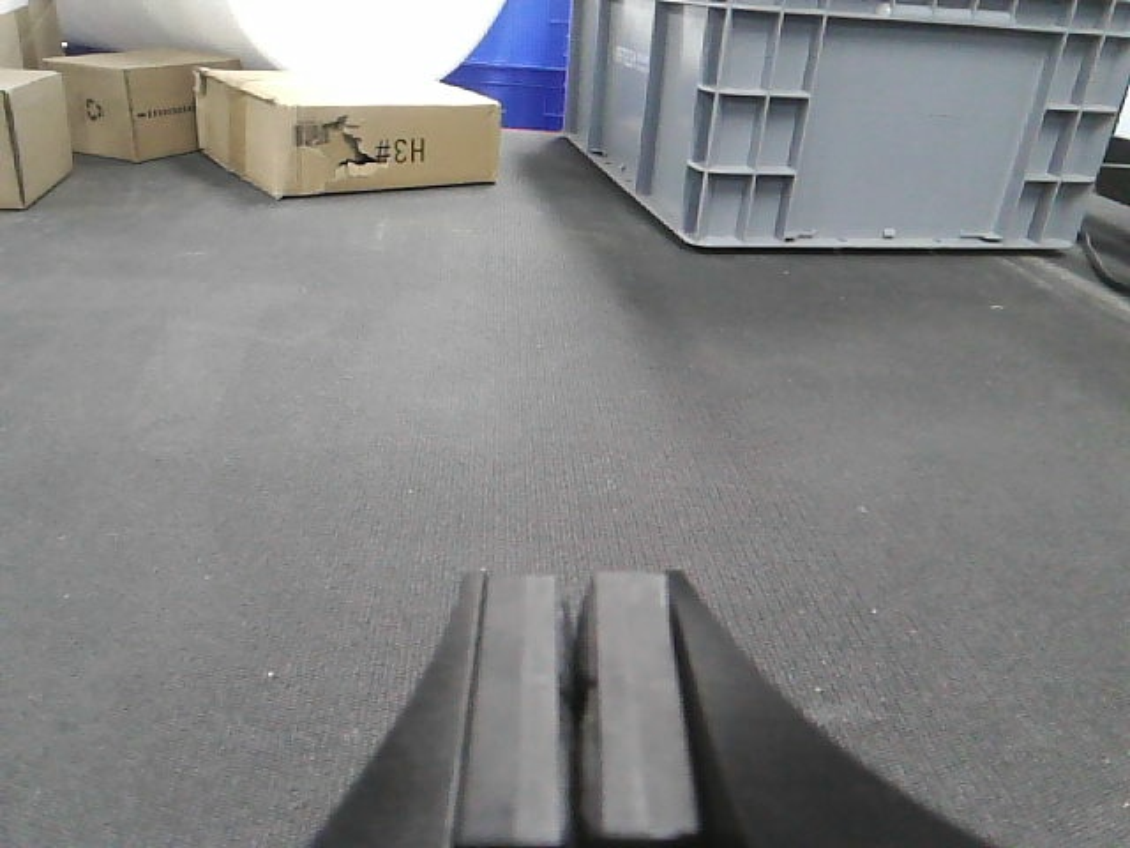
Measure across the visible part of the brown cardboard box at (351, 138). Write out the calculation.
Physical span ≈ 32.9 cm
Edge pixels: (199, 130), (499, 146)
Span in the image = √((499 − 199)² + (146 − 130)²) = 300 px
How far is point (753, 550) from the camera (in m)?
0.377
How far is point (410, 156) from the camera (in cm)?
89.5
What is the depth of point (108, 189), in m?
0.825
